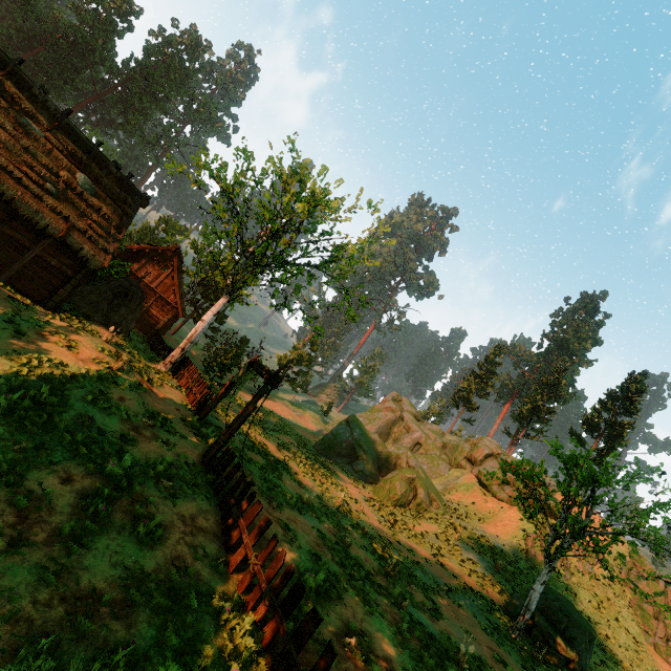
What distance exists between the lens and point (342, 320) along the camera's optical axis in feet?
259

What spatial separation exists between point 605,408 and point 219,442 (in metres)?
44.0

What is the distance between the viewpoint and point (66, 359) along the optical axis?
11836 mm

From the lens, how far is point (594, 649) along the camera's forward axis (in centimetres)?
2000

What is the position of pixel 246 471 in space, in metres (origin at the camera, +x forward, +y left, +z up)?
(13.29, 3.51, -5.38)

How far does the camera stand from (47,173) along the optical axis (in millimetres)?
15453

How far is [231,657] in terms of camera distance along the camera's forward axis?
545cm

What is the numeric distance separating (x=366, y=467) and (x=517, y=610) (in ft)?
52.5

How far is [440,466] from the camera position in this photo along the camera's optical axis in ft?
126

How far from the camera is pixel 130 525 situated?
7215 mm

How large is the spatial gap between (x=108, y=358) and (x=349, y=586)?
1226cm

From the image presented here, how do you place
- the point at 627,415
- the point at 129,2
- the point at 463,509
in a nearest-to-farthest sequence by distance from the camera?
1. the point at 463,509
2. the point at 627,415
3. the point at 129,2

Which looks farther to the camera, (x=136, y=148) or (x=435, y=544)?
(x=136, y=148)

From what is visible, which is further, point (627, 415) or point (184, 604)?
point (627, 415)

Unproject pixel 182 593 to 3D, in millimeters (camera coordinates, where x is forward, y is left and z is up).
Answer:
(6199, 2819, -4775)

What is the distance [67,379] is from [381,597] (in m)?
12.5

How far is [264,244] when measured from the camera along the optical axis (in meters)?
19.2

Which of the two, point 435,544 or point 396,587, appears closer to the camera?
point 396,587

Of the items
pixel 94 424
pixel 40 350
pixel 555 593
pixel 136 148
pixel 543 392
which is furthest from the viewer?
pixel 136 148

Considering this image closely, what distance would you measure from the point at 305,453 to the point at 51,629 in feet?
79.5

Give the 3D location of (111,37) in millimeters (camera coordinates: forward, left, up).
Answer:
(58031, 38718, 51593)

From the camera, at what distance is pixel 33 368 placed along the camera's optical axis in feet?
34.8

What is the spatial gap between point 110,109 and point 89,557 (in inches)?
3430
